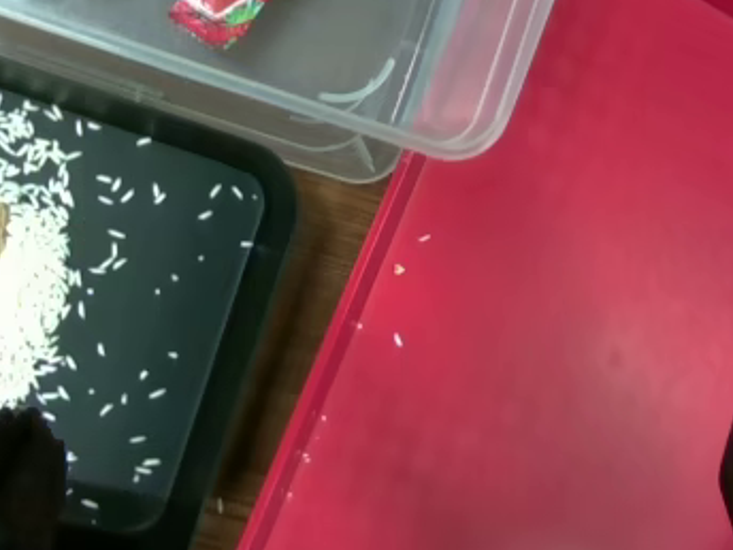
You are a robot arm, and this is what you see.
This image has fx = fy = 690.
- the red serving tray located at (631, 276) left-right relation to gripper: right
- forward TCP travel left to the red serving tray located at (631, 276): 9.1 in
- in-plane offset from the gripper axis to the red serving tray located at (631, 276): 4.8 in right / 4.7 in down
